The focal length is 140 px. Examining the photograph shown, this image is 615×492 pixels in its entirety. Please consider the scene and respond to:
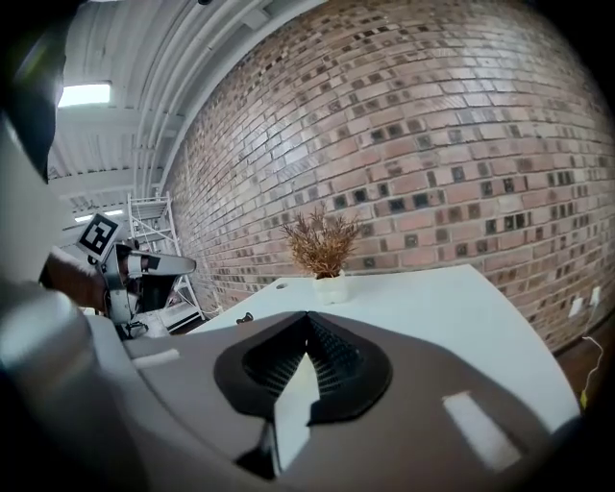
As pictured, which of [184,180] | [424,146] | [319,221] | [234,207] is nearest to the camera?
[424,146]

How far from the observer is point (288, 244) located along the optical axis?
66.9cm

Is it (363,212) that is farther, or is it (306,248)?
(363,212)

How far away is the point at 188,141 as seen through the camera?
1.09 metres

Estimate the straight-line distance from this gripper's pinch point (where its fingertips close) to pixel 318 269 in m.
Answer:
0.27

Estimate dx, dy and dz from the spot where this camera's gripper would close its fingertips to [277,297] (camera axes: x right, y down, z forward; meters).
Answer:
(-0.108, 0.156, 0.414)

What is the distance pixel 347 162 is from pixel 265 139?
435mm

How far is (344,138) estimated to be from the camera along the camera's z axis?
0.45 m

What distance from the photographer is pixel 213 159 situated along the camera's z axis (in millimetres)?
867

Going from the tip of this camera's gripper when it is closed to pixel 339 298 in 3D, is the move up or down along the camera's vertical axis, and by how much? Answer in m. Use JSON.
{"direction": "down", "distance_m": 0.102}

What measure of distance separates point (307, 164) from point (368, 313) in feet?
1.80

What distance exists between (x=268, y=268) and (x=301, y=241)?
0.46 m

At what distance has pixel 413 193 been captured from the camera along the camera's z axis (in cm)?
38.4

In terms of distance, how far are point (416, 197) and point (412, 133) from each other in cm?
21.1

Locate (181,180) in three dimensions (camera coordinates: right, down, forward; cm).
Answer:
(-147.6, -72.0, 130.1)

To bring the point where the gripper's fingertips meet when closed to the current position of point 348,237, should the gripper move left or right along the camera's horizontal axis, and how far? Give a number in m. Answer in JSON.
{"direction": "right", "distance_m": 0.109}

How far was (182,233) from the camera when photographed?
1534 mm

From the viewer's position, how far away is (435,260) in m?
0.38

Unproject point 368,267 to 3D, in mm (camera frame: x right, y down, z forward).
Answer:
(223, 95, 507)

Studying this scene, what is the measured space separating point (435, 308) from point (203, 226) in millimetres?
1522

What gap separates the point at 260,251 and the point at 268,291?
0.864 ft

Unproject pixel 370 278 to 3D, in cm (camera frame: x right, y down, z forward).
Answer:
(22.1, 12.8, 48.2)

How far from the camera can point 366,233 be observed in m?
0.49

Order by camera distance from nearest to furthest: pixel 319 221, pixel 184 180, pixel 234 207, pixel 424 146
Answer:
pixel 424 146 → pixel 319 221 → pixel 234 207 → pixel 184 180

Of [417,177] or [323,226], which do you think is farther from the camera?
[323,226]

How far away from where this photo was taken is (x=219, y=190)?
885mm

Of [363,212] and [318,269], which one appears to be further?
[363,212]
